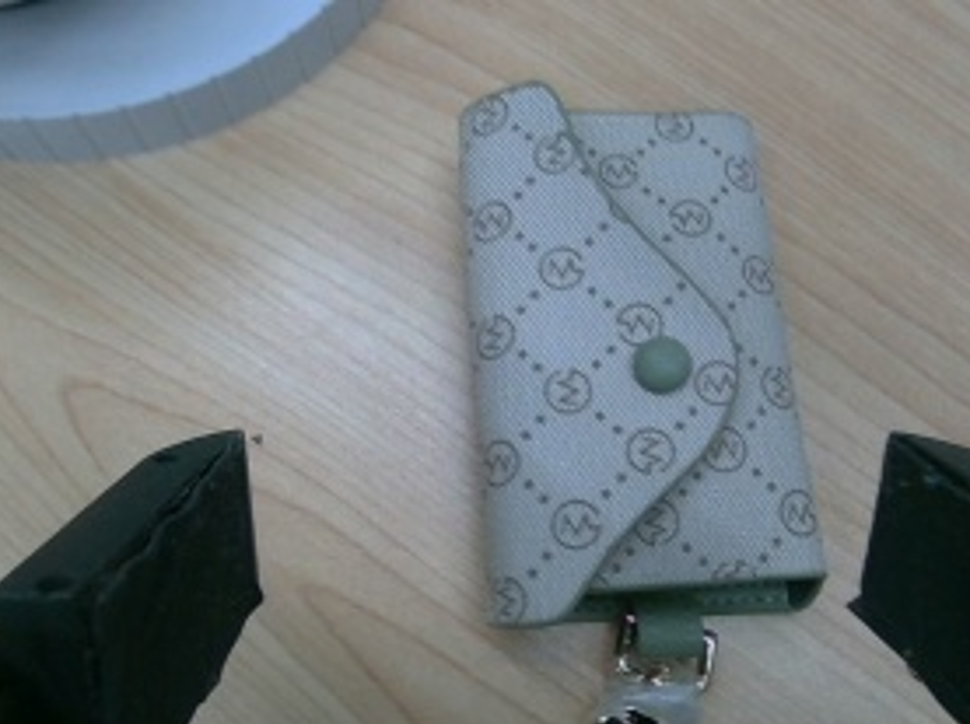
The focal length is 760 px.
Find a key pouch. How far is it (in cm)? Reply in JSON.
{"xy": [639, 438], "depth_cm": 13.3}
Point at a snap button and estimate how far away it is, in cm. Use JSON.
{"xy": [660, 358], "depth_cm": 13.5}
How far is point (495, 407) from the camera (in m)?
0.14
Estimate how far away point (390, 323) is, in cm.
16.5
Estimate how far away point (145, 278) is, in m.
0.17
